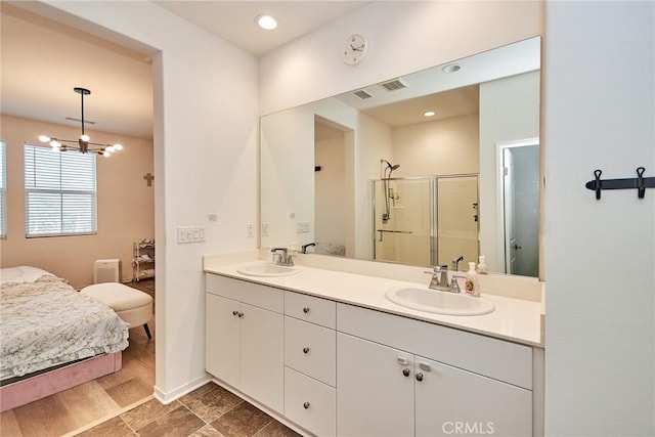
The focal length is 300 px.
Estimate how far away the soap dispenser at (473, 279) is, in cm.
151.6
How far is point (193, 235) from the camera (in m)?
2.12
